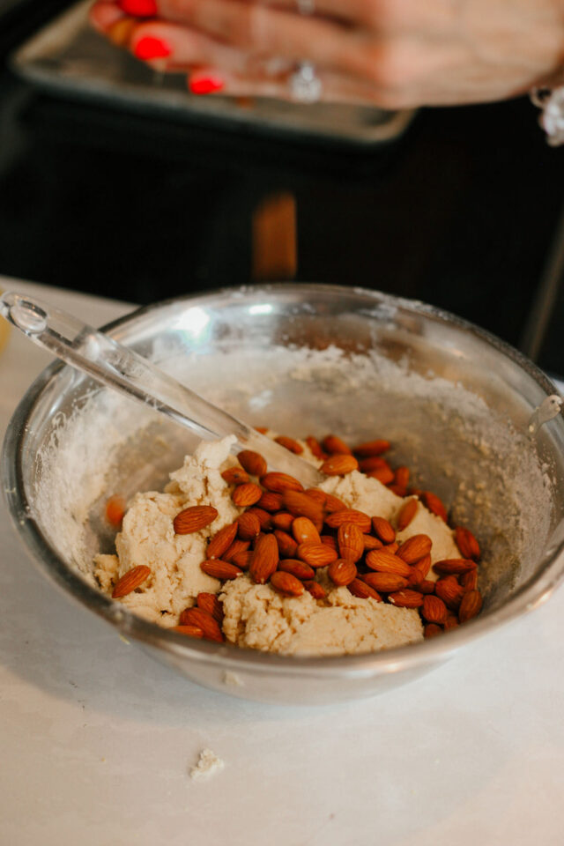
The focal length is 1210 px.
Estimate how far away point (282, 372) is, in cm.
65.1
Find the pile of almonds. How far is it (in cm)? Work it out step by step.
Pixel: (326, 540)
Endpoints: (175, 530), (477, 556)
Apparent size = √((477 - 175)² + (556 - 530)²) = 303 px
Actual size ≈ 14.2 cm
Depth = focal length × actual size / apparent size = 1210 × 14.2 / 303 = 56.7 cm
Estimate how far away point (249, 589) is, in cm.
54.8
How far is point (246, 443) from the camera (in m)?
0.60
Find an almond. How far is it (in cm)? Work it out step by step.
Pixel: (264, 559)
Endpoints: (258, 583), (270, 535)
Apparent size = √((270 - 258)² + (583 - 535)²) = 49 px
Actual size ≈ 2.3 cm
Depth = focal length × actual size / apparent size = 1210 × 2.3 / 49 = 56.8 cm
